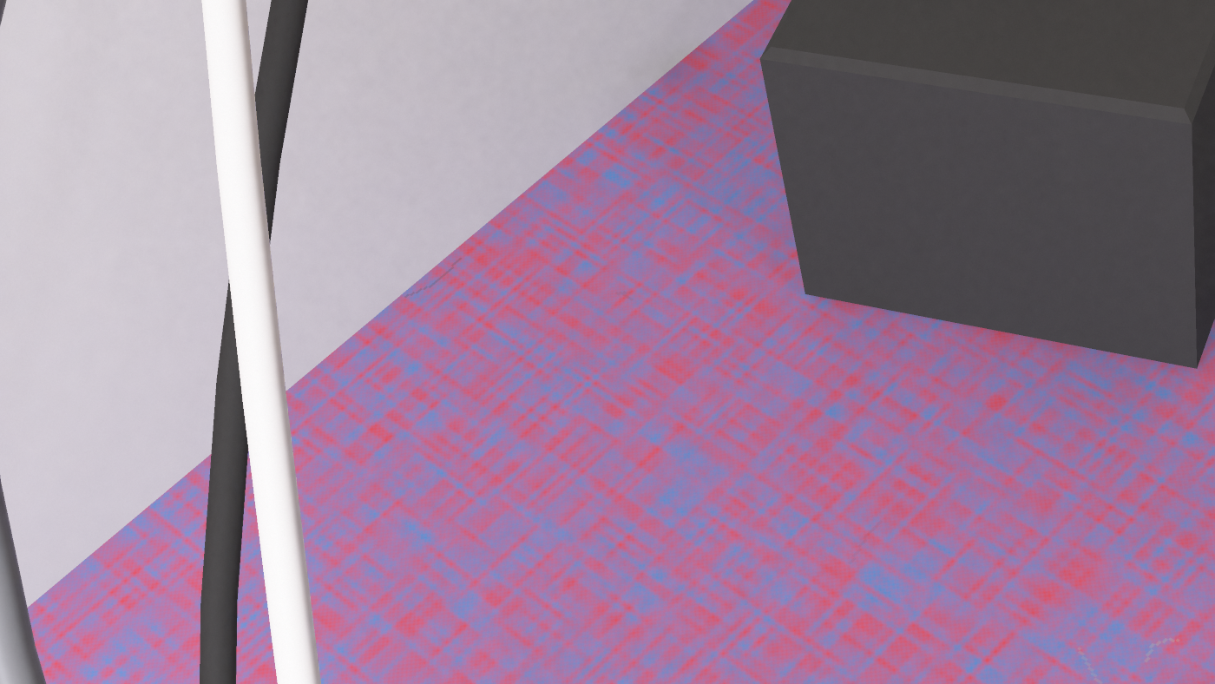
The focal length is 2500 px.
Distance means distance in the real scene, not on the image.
The segment joining the spot at (923, 26) and the spot at (987, 330) has a length of 7.9 cm.
In this image, the depth of the spot at (1208, 154) is roughly 50.4 cm.
The Euclidean distance from the spot at (270, 668) to the spot at (37, 29) measures 14.4 cm.
